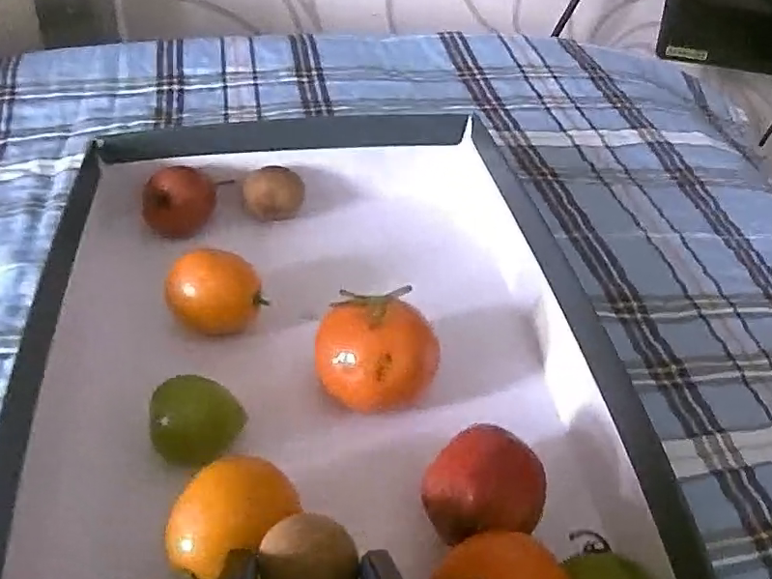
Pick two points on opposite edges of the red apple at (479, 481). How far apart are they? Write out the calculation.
Actual size: about 3.4 cm
Edge pixels: (421, 490), (544, 472)
Apparent size = sqrt((544 - 421)^2 + (490 - 472)^2) = 124 px
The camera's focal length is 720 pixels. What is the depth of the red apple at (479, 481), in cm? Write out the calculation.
Depth = focal length * actual size / apparent size = 720 * 3.4 / 124 = 19.7 cm
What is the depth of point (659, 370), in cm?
25.0
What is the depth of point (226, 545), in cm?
17.1
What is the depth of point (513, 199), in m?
0.272
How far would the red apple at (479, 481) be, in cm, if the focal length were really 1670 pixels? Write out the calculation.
Depth = focal length * actual size / apparent size = 1670 * 3.4 / 124 = 45.8 cm
